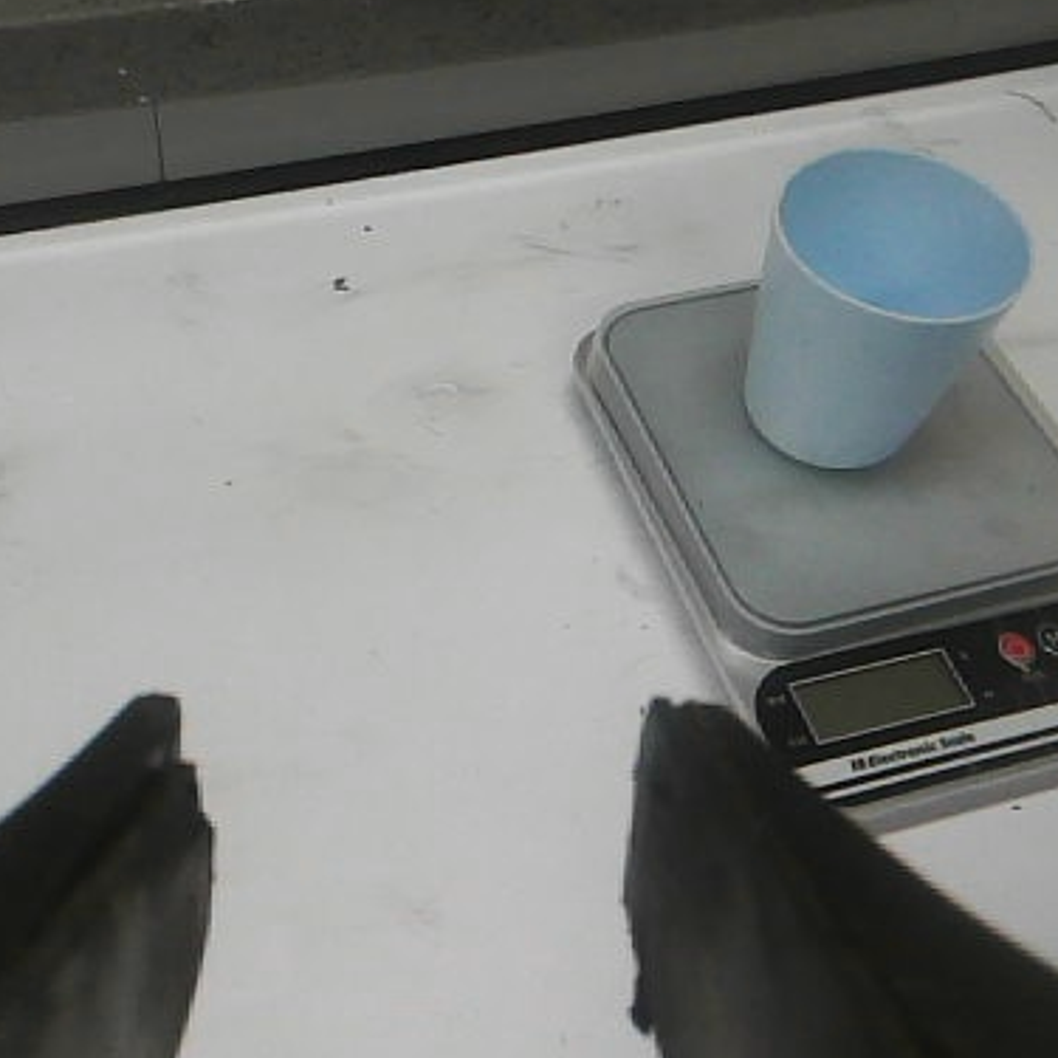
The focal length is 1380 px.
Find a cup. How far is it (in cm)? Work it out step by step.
Pixel: (895, 266)
Opposite edges: (760, 428), (956, 169)
Size in the image = √((956 - 760)² + (428 - 169)²) = 325 px
Actual size ≈ 9.8 cm
Distance = focal length · actual size / size in the image = 1380 · 9.8 / 325 = 41.6 cm
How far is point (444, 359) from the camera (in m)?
0.530
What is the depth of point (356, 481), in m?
0.491
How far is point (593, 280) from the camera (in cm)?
56.2
